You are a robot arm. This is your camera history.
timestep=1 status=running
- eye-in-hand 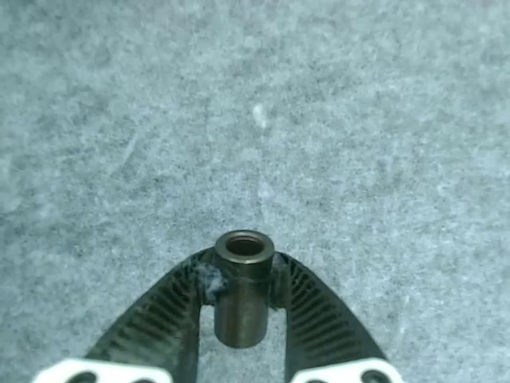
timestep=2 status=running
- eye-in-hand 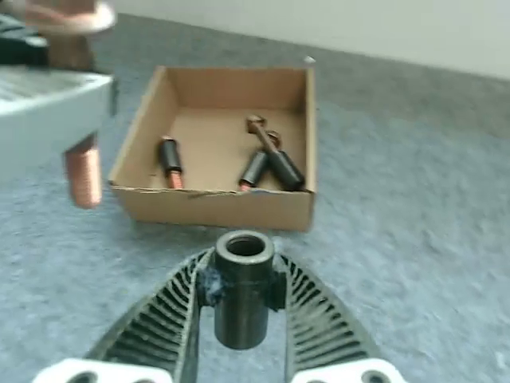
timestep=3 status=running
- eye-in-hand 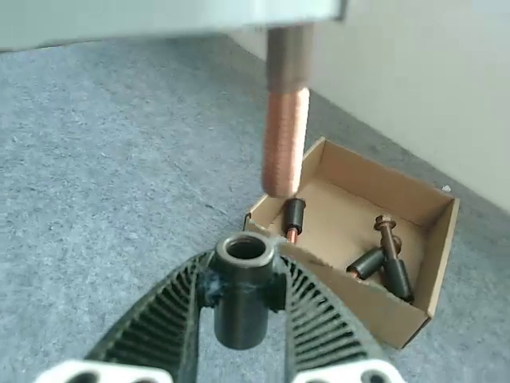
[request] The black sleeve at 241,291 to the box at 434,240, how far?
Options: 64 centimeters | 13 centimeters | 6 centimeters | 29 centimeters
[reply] 29 centimeters
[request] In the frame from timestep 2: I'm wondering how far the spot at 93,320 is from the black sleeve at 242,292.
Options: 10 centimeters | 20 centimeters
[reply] 20 centimeters
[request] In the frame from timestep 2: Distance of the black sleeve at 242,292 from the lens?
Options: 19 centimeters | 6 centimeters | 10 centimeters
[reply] 10 centimeters
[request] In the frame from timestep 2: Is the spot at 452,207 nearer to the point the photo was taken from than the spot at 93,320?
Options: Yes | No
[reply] No
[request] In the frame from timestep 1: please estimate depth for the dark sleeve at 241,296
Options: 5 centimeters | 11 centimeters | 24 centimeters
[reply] 11 centimeters
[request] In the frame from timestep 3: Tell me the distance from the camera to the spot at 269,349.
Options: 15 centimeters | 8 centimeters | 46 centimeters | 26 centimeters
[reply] 26 centimeters
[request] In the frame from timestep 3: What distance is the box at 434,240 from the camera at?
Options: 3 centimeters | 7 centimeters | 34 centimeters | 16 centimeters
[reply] 34 centimeters
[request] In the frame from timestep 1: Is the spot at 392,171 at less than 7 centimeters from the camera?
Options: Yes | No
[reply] No
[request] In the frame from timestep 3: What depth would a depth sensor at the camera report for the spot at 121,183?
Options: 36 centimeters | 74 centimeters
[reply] 36 centimeters
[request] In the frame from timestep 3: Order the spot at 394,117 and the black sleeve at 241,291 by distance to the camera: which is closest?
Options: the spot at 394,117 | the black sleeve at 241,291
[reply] the black sleeve at 241,291
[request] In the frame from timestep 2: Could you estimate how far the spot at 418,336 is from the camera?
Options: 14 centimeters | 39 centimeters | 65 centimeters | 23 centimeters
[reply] 23 centimeters
